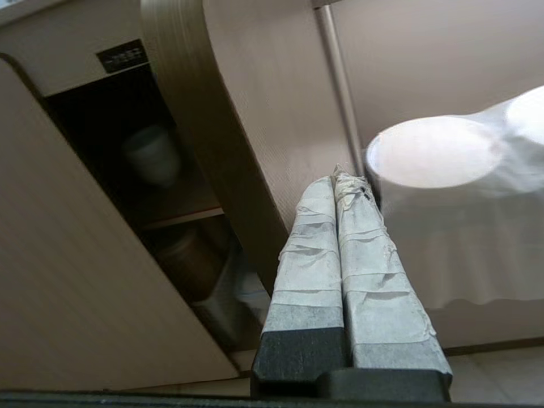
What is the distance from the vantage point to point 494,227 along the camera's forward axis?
1.943 ft

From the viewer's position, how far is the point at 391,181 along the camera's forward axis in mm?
626

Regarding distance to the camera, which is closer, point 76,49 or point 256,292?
point 76,49

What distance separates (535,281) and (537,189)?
200 mm

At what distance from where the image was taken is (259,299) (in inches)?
33.08

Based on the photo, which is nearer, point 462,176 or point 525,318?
point 462,176

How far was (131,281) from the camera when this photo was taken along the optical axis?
77.6 cm

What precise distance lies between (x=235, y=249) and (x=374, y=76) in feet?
1.895

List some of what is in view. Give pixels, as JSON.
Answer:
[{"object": "open door", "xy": [212, 114]}]

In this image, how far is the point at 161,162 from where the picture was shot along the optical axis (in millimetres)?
899

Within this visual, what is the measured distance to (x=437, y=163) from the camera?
633mm

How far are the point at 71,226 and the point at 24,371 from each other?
642 mm

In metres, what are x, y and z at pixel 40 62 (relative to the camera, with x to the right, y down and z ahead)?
(-0.318, -0.195, 0.531)

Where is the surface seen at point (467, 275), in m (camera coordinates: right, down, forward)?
(0.372, 0.135, 0.660)

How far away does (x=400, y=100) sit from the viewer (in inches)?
33.37

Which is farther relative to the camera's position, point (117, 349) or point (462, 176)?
point (117, 349)

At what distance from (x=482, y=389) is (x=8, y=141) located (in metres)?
1.025

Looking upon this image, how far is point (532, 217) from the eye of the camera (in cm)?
56.9
